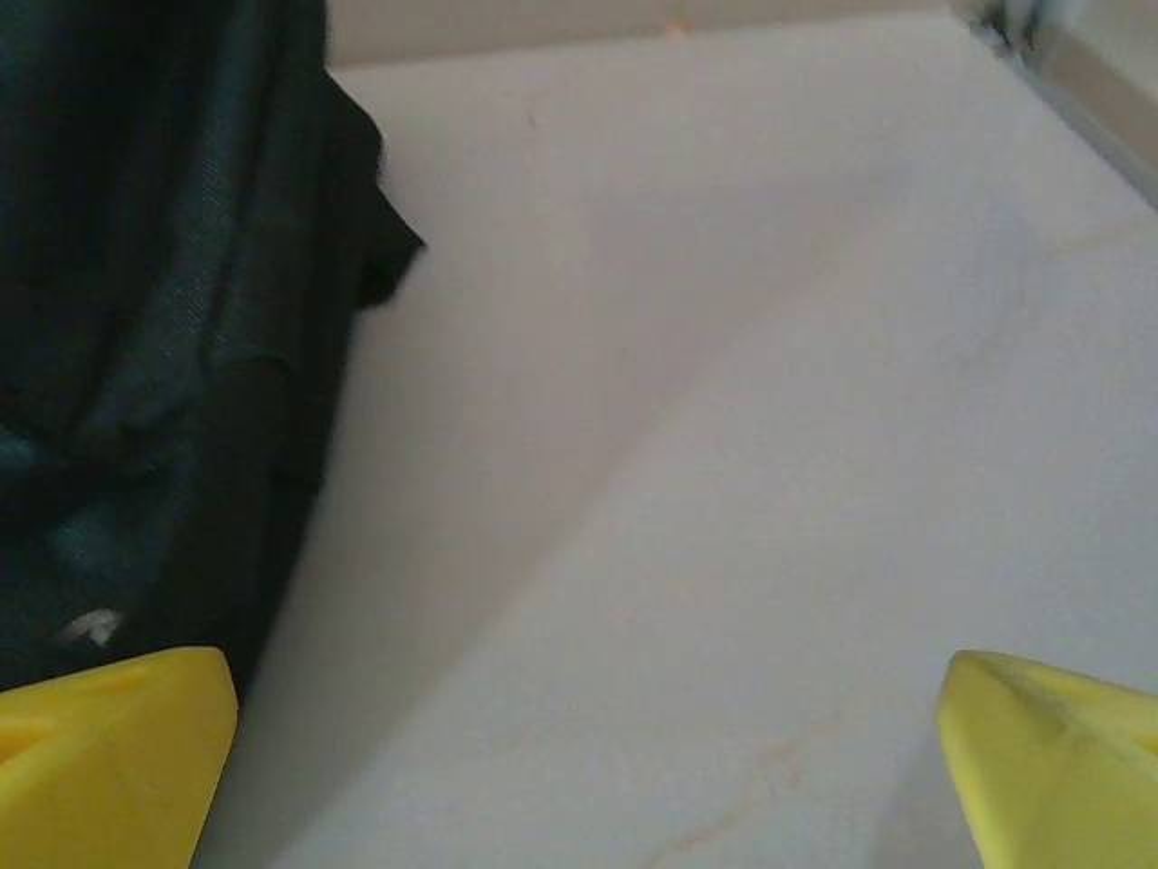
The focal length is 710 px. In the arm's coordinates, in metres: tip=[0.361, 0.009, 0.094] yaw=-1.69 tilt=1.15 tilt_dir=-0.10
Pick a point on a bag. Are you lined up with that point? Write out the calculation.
Bag: at (199, 227)
Spot straight below the gripper: (599, 816)
Error right in the image ≈ -0.098 m
Error up in the image ≈ 0.119 m
Image right, in the arm's axes = (cos(yaw), sin(yaw)) = (cos(-1.69), sin(-1.69)) = (-0.119, -0.993)
Image up, in the arm's axes = (-sin(yaw), cos(yaw)) = (0.993, -0.119)
Move = error right · image right + error up · image up = -0.098 · (-0.119, -0.993) + 0.119 · (0.993, -0.119) = (0.130, 0.083) m
Goal = tip + move = (0.361, 0.009) + (0.130, 0.083) = (0.491, 0.092) m
Distance to move = √(0.130² + 0.083²) = 0.154 m
Lined up (within 0.02 m)? 0.154 ≥ 0.02, so no
